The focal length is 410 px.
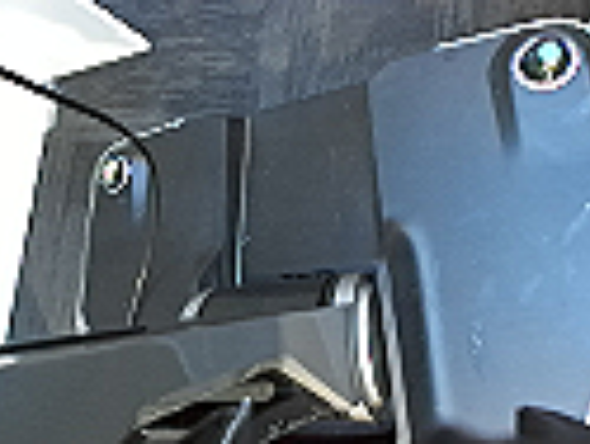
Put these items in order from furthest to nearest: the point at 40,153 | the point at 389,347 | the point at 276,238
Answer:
the point at 40,153
the point at 276,238
the point at 389,347

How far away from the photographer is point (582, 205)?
349mm

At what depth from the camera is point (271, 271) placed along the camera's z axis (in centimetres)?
49.6

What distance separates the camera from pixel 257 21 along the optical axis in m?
0.86

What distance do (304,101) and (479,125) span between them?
228mm

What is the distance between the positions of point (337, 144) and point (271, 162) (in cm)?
9.1

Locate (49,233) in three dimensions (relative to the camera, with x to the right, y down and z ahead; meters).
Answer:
(-0.598, 0.029, 1.032)

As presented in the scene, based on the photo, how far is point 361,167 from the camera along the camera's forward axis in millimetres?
482

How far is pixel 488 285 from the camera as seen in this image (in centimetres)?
36.4

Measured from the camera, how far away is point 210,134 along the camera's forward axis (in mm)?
551

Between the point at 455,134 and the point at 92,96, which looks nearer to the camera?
the point at 455,134

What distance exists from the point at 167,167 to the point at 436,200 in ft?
1.18

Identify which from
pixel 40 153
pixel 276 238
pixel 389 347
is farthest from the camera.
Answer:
pixel 40 153

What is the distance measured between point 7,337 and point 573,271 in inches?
44.71

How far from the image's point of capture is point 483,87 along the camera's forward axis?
411 mm

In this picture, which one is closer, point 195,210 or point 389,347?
point 389,347

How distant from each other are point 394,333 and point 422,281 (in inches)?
2.22

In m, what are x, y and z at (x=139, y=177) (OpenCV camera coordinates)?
(-0.215, -0.062, 0.581)

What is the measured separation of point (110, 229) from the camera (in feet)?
1.92

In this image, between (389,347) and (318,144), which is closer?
(389,347)

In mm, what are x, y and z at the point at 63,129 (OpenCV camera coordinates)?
(-571, -228, 1045)

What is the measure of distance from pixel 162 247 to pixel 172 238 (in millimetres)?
18

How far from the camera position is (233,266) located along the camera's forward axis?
511mm
